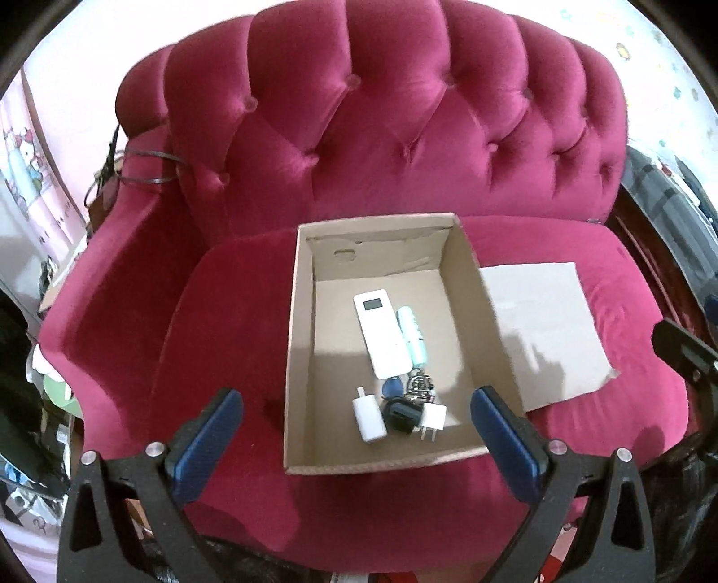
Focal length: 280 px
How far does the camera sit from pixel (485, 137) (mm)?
412 mm

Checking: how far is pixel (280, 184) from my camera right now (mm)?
483 mm

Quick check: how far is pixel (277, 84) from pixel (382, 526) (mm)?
677 mm

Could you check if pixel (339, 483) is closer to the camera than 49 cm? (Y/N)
Y

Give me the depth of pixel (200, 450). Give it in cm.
7.1 cm

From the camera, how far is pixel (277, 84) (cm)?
35.7 cm

